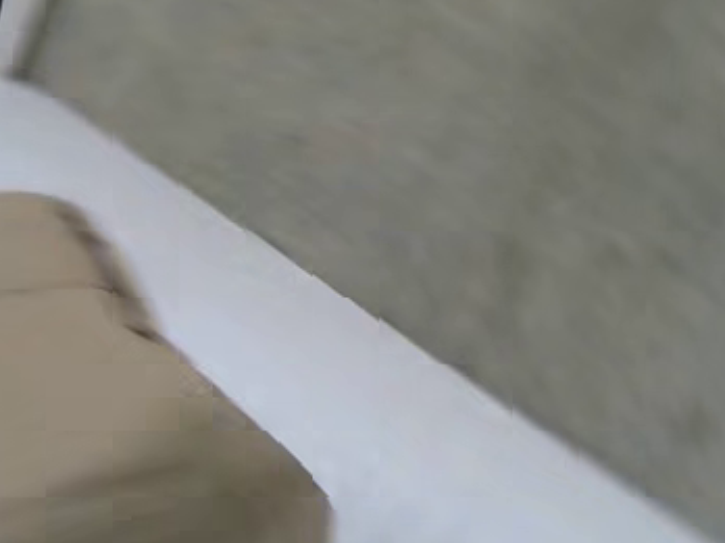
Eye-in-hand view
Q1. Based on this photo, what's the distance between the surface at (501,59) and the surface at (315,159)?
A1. 196 millimeters.

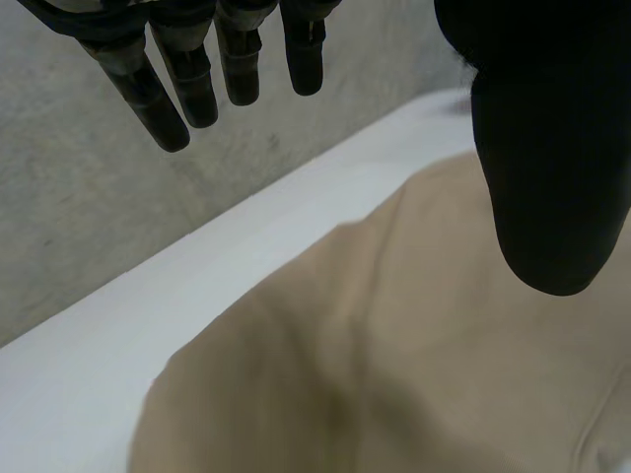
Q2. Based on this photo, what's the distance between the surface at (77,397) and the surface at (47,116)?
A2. 401 millimeters.

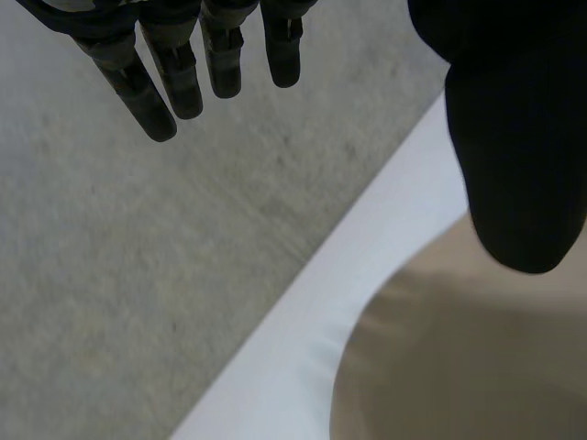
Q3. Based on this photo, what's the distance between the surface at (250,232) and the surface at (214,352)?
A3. 195 millimeters.

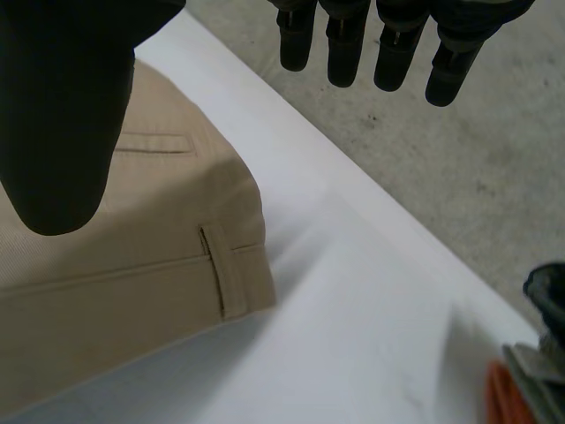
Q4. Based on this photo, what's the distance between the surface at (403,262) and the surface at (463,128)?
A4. 248 millimeters.

